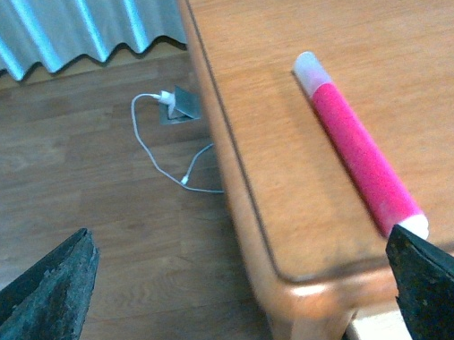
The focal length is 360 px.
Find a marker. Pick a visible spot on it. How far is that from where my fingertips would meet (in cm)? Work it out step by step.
Where the fingertips would meet: pixel (238, 237), depth ≈ 10.2 cm
Marker: pixel (359, 154), depth ≈ 16.9 cm
Forward = object depth - fingertip depth = 16.9 - 10.2 = 6.7 cm
Right of the fingertips ≈ 6.4 cm
Down from the fingertips ≈ -2.7 cm
Distance = sqrt(forward^2 + right^2 + down^2) = sqrt(6.7^2 + 6.4^2 + (-2.7)^2) = 9.7 cm
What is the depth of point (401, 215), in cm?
14.3
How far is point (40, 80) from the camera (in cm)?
130.0
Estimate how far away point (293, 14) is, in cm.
30.5
